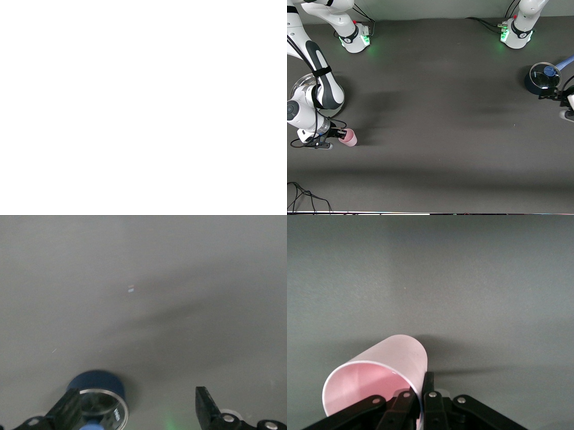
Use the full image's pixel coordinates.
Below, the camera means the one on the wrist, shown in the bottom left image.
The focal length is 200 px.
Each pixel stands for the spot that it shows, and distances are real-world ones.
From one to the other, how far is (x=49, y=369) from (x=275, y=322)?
2.104 feet

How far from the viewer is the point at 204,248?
0.457 metres

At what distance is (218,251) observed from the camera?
46.3 centimetres

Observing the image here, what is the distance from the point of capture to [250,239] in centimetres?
46.4

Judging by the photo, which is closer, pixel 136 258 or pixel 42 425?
pixel 42 425

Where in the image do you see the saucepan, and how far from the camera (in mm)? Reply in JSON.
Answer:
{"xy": [100, 397], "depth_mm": 476}

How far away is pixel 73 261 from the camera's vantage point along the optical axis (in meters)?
0.429

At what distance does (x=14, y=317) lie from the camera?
45.3cm

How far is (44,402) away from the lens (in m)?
0.544

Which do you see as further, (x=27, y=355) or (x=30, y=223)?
(x=27, y=355)

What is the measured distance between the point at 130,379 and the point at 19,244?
16.08 inches

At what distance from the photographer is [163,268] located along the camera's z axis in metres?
0.460

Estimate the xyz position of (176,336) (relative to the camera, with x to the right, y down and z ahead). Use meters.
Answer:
(0.090, 0.037, 0.529)

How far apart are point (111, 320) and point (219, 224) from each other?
336 mm

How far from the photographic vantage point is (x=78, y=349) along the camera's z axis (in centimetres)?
50.2

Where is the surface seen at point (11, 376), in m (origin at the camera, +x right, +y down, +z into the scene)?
(-0.331, 0.137, 0.503)

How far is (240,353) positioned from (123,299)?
0.387 meters

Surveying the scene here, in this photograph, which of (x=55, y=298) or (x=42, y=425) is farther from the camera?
(x=55, y=298)
